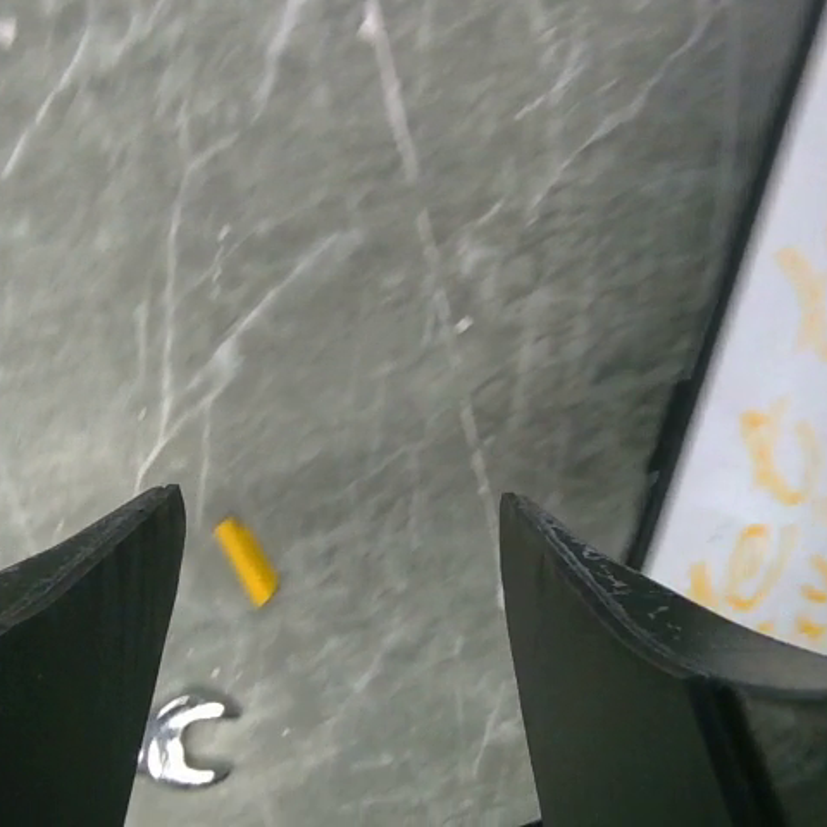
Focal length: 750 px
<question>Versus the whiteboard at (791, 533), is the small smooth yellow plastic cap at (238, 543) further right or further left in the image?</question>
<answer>left</answer>
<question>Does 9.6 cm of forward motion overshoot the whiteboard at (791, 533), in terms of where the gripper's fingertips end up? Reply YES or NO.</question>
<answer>YES</answer>
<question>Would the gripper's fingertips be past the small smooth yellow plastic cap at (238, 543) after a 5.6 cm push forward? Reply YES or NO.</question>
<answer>NO</answer>
